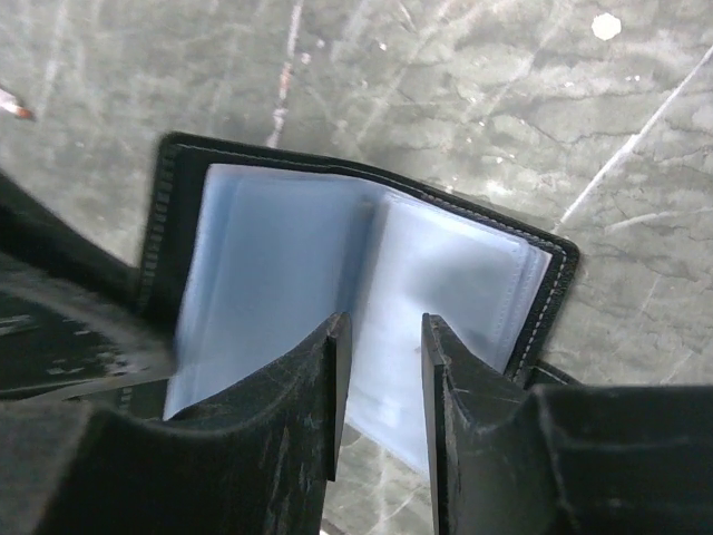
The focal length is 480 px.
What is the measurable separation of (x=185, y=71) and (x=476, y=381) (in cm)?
21.4

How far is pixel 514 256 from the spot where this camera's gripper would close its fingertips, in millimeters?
48

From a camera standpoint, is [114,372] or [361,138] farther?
[361,138]

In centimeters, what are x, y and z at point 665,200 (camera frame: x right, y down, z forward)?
(8.8, -1.9, 12.9)

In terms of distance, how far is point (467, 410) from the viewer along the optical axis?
0.072 m

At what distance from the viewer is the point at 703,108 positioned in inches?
4.76

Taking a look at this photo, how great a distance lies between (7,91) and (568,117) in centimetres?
35.8

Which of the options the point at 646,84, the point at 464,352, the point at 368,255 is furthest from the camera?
the point at 368,255

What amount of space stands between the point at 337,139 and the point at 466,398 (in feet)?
0.447

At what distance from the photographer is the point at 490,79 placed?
0.153 m

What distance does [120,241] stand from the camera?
28.9 centimetres

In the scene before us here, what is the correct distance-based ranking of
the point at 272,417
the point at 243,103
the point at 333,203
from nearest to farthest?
the point at 272,417
the point at 333,203
the point at 243,103

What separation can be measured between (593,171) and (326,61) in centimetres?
10.9

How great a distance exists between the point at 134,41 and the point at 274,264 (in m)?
0.175

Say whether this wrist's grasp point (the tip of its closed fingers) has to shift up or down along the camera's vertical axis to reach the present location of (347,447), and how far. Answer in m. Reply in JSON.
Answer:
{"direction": "down", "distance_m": 0.061}

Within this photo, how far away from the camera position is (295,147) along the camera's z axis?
0.671ft

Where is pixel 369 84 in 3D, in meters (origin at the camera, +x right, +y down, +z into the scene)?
(0.005, -0.068, 0.180)

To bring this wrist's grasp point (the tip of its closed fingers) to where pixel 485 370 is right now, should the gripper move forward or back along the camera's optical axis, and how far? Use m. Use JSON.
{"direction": "back", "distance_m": 0.055}

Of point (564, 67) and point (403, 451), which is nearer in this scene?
point (564, 67)

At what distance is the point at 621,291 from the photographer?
0.140 meters

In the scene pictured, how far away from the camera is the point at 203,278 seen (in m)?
0.139

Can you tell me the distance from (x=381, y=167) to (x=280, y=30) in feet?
0.242

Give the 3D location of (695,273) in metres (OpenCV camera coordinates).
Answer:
(0.096, 0.002, 0.128)

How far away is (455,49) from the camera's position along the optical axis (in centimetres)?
15.9

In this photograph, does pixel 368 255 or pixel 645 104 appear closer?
pixel 645 104

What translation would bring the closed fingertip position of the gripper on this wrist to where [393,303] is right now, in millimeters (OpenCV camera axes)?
(5, -4, 34)

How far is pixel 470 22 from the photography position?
0.154 metres
